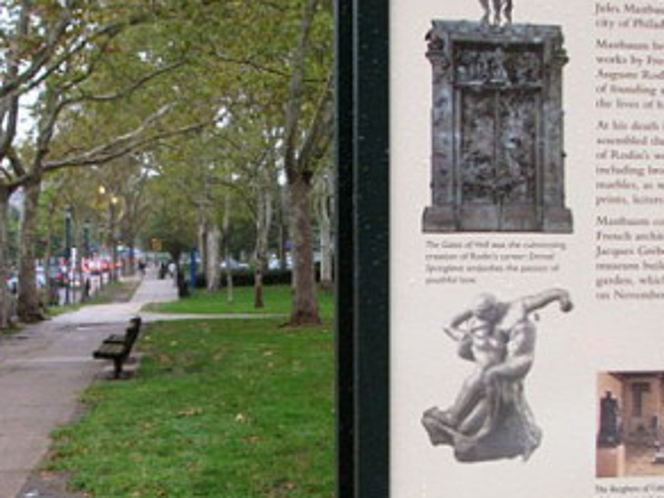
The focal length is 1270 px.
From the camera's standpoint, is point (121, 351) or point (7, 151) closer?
point (121, 351)

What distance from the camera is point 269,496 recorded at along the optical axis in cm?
857

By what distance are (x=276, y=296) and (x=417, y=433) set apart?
51.6 m

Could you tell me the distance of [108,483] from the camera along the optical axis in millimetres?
9196

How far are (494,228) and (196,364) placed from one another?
56.5ft

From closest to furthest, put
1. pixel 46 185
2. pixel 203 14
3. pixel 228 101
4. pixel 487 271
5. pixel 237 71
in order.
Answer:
pixel 487 271, pixel 203 14, pixel 237 71, pixel 228 101, pixel 46 185

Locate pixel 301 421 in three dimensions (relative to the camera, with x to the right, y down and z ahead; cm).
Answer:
(-29, 165, 1206)

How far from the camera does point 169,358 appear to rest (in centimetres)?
2120

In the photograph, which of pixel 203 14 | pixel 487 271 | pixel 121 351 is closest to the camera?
pixel 487 271

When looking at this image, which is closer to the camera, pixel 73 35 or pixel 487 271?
pixel 487 271

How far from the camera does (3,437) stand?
1234cm

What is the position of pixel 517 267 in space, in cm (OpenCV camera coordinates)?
(37, 4, 255)

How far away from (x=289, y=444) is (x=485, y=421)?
8.24m

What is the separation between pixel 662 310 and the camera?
2.62 meters

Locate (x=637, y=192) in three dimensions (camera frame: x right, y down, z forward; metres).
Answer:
(0.63, -0.12, 2.60)

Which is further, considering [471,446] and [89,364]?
[89,364]

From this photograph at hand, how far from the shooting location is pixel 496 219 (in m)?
2.55

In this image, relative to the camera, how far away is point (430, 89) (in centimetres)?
256

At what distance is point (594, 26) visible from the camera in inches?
103

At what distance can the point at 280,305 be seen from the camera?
1737 inches

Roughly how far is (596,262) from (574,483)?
0.46 meters

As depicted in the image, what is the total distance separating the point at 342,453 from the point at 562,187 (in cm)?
70

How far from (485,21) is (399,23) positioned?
0.18 m
